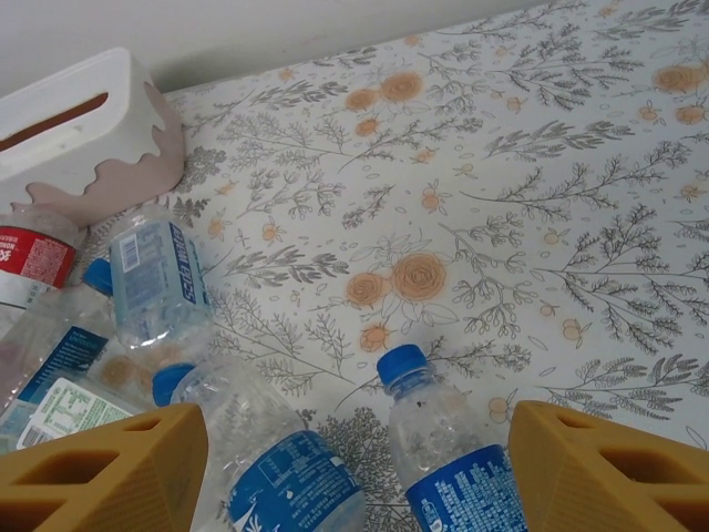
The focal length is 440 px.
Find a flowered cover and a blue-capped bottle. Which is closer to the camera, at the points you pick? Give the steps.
Flowered cover: pixel (479, 193), depth ≈ 33.9 cm
Blue-capped bottle: pixel (456, 481), depth ≈ 20.5 cm
Depths: 20.5 < 33.9
Closer: blue-capped bottle
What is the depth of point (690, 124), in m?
0.318
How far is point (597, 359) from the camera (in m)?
0.264
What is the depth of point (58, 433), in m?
0.294
